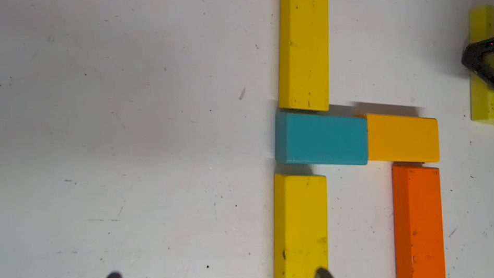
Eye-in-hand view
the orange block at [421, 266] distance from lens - 232 mm
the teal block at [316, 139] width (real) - 28 mm
